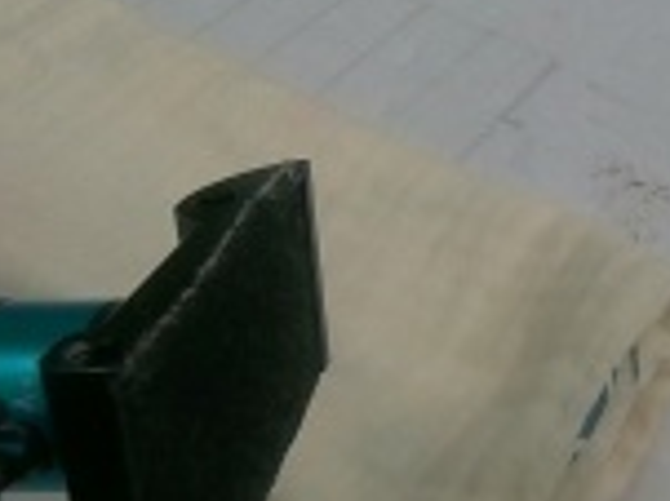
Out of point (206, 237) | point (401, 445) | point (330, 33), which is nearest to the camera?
point (206, 237)

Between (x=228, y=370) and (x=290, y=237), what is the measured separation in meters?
0.02

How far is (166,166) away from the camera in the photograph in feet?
0.64

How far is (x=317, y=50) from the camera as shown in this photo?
0.781ft

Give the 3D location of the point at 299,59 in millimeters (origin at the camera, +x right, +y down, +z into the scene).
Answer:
(-8, -46, 236)

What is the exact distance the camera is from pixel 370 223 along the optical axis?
18.2cm

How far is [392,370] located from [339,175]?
4.6 cm

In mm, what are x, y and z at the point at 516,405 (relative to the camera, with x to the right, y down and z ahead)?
(27, 23, 143)

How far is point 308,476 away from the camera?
0.14 metres

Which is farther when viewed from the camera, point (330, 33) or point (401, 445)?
point (330, 33)

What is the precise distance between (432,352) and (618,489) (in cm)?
3.7

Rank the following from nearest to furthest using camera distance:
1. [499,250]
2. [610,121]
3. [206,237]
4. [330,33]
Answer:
[206,237]
[499,250]
[610,121]
[330,33]

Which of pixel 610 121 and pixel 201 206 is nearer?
pixel 201 206

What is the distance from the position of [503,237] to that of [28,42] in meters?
0.11

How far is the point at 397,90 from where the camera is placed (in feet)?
0.74

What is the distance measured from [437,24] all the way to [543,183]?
6.1cm

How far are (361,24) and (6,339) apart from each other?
0.576 feet

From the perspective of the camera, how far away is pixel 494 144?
21.1 centimetres

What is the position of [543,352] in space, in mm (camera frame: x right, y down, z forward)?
(32, 16, 149)

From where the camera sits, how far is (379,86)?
0.23 m

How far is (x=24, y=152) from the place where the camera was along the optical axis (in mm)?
197

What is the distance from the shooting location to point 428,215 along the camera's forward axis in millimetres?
180
